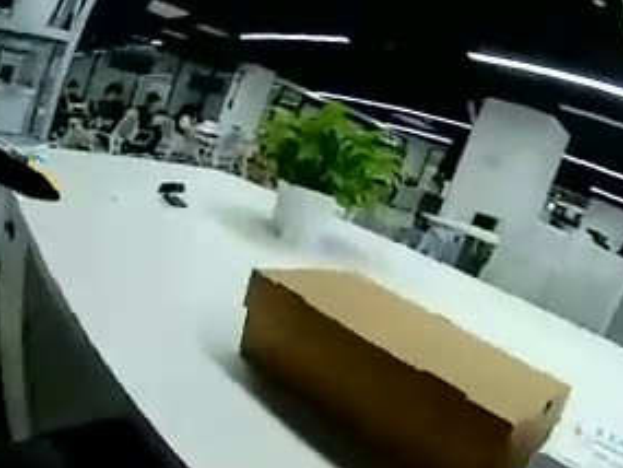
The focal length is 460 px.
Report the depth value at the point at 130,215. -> Roughly 0.961 meters.
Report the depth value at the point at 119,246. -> Roughly 0.738 meters.
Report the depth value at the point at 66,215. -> Roughly 0.815 meters.
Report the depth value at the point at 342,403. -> Roughly 0.398 meters.
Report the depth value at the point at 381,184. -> Roughly 1.052 meters.
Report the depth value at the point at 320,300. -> Roughly 0.449 meters.
